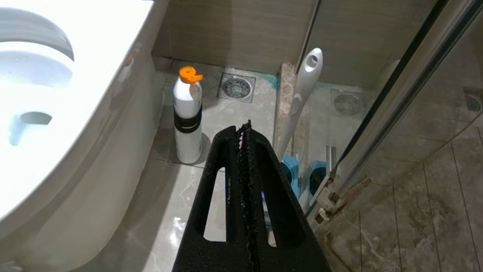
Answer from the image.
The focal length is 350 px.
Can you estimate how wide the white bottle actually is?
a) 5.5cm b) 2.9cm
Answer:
a) 5.5cm
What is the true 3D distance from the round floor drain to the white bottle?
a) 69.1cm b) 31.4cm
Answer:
b) 31.4cm
